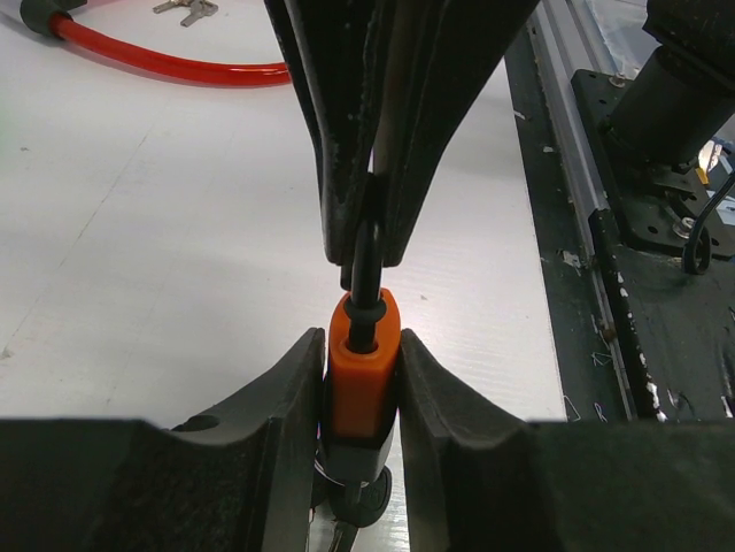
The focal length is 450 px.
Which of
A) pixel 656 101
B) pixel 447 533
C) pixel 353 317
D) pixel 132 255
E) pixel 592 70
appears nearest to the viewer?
pixel 447 533

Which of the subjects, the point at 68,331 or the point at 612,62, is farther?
the point at 612,62

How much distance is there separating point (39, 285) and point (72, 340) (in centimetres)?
3.5

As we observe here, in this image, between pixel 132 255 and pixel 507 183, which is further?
pixel 507 183

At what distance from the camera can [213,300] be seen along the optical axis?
8.09 inches

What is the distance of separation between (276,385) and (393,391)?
39 mm

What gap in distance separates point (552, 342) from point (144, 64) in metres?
0.304

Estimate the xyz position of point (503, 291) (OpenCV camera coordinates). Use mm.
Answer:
(71, 5, 237)

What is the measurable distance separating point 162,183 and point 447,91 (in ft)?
0.699

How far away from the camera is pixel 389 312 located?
0.408 ft

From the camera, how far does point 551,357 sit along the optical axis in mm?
218

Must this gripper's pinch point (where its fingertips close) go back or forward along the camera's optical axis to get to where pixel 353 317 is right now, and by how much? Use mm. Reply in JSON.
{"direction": "back", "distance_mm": 41}

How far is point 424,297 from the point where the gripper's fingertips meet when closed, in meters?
0.084

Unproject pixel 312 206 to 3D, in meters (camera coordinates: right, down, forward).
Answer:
(-0.032, -0.043, 0.251)

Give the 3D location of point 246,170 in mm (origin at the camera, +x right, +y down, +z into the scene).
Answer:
(-72, -65, 259)

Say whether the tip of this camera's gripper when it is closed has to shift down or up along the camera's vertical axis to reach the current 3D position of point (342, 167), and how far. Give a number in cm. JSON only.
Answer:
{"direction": "up", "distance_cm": 4.0}

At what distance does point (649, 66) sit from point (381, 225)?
0.939 ft

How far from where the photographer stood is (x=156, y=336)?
191 millimetres

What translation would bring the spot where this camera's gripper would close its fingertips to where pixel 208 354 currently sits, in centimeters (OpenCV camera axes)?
(-6.5, 1.2, 4.1)

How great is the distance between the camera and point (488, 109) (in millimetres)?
341

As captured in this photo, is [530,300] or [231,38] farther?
[231,38]

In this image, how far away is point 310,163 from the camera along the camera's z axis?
0.891ft

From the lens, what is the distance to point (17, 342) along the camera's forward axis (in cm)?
18.0

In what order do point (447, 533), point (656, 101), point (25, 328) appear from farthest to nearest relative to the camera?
1. point (656, 101)
2. point (25, 328)
3. point (447, 533)

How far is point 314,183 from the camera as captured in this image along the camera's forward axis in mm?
262

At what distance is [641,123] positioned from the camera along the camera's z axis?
29.4cm

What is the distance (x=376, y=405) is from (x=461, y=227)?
166 mm
